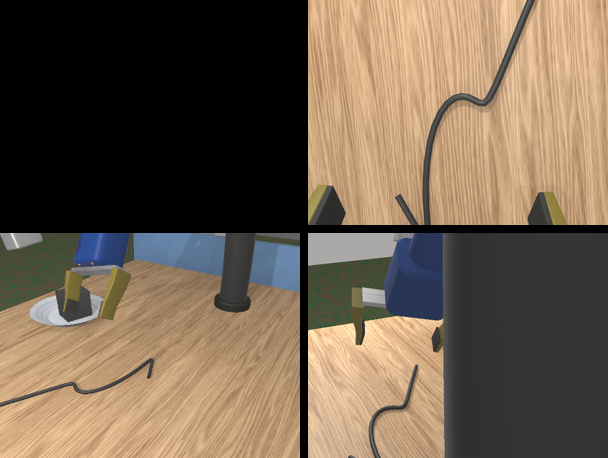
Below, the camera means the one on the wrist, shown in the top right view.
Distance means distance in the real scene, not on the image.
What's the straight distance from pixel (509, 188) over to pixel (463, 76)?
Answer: roughly 109 millimeters
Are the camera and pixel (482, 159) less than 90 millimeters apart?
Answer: no
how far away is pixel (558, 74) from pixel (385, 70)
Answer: roughly 157 millimeters
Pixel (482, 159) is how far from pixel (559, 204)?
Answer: roughly 76 millimeters
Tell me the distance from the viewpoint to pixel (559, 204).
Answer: roughly 214 millimeters
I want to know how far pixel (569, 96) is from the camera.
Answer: roughly 204 millimeters
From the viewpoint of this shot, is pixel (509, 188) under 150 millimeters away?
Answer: no
